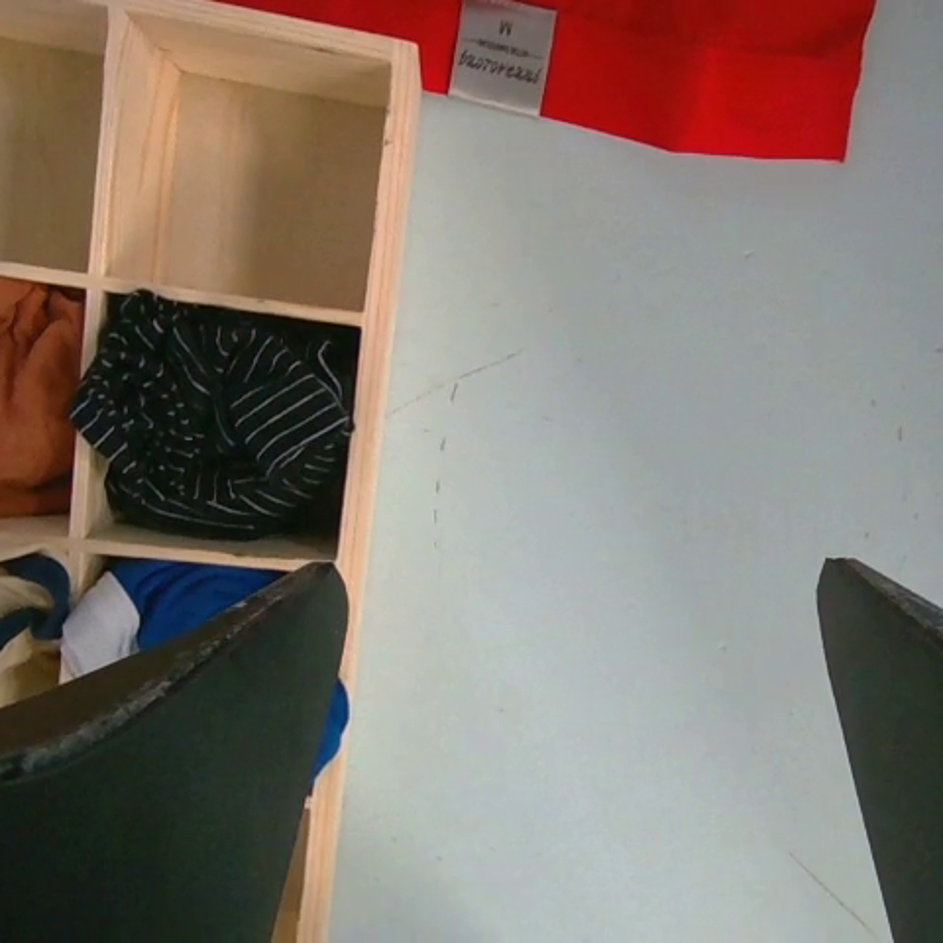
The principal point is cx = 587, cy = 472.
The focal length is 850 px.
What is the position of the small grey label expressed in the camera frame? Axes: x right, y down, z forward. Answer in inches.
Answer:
-1.1, -5.7, 11.3
